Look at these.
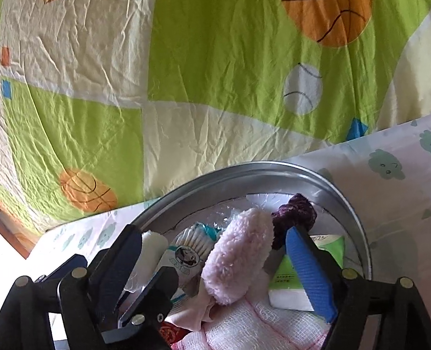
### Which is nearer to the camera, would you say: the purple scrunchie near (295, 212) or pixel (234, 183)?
purple scrunchie near (295, 212)

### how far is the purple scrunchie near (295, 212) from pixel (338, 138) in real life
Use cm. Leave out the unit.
18.9

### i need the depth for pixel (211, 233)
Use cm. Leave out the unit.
21.2

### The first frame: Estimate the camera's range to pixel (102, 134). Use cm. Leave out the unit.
32.4

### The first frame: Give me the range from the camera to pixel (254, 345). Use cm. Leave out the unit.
11.3

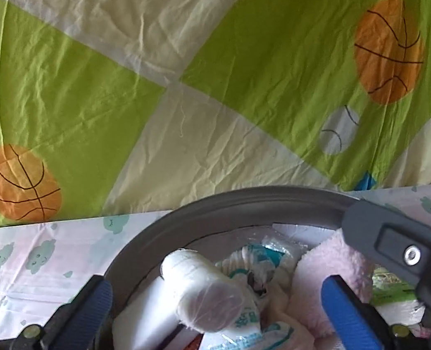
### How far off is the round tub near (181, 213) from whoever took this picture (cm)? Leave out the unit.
23.4

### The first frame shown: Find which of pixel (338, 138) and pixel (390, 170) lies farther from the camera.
pixel (338, 138)

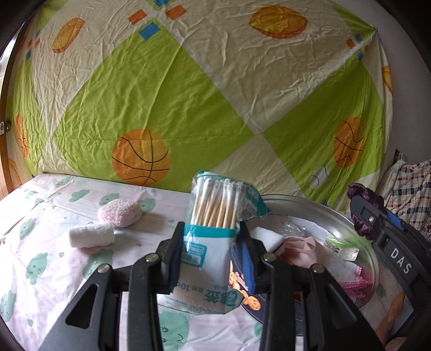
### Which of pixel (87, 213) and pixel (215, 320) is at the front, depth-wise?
pixel (215, 320)

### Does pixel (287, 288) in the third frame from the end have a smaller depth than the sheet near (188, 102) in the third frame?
Yes.

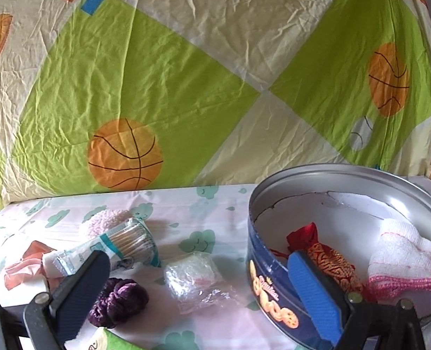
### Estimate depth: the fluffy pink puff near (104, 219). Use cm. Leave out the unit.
25.5

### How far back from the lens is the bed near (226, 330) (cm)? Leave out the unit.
14.6

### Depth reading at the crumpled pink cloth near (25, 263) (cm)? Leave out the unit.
16.4

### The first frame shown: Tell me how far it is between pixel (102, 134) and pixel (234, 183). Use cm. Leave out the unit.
22.8

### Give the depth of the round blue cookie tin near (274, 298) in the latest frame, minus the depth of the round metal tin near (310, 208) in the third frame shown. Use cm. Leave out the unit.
-17.5

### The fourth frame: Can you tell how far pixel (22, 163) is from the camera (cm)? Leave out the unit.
34.2

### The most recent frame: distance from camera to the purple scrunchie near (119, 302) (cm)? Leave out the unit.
14.4

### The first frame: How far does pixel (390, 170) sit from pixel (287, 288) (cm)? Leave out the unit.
19.9

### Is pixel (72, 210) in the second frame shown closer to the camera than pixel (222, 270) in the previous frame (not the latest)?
No.

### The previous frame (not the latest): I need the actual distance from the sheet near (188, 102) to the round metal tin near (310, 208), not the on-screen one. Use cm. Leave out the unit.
33.8

